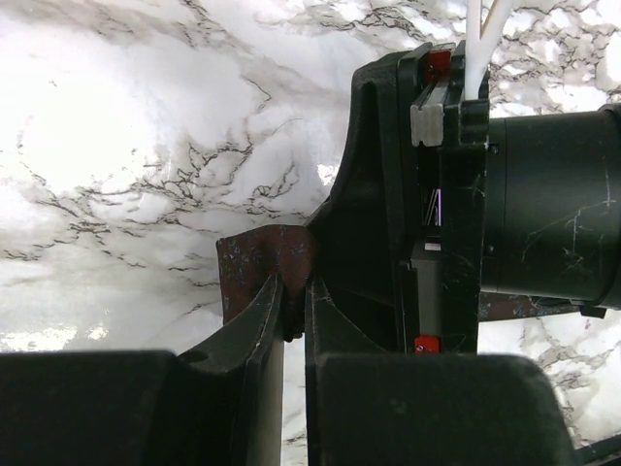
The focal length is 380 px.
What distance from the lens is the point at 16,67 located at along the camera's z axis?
14.8 cm

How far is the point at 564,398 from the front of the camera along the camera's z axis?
310 mm

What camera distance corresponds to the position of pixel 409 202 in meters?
0.11

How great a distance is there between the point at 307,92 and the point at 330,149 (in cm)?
3.2

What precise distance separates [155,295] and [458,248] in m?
0.14

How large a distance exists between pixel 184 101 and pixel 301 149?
0.201ft

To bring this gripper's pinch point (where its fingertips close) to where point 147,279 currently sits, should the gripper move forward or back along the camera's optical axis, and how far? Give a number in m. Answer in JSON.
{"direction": "forward", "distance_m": 0.024}

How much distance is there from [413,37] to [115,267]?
207 millimetres

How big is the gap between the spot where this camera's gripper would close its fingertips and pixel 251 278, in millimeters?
19

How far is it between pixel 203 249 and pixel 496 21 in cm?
14.6

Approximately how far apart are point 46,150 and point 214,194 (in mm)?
70

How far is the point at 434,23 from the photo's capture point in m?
0.23

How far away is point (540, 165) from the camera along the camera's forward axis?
97 mm

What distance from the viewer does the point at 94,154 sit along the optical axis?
16.1 centimetres

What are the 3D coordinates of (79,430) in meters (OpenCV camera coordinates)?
(-0.019, 0.015, 0.030)

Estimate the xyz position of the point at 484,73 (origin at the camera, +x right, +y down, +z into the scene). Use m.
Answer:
(0.041, -0.039, 0.089)

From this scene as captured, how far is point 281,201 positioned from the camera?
0.20m

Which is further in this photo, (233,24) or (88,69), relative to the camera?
(233,24)

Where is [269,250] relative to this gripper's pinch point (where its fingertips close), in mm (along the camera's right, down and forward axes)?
(-10, -14, -5)

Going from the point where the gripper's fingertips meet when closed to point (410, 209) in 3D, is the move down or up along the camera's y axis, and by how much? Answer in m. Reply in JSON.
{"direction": "up", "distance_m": 0.027}

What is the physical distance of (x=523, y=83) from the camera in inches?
10.55

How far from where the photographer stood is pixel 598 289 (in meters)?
0.10

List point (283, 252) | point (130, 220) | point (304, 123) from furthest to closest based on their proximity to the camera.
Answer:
point (304, 123)
point (130, 220)
point (283, 252)

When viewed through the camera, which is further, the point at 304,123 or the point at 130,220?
the point at 304,123

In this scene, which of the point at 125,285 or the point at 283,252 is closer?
the point at 283,252

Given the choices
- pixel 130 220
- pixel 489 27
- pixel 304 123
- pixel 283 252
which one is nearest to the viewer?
pixel 489 27

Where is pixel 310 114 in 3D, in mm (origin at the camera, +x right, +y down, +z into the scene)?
(-2, -65, 201)
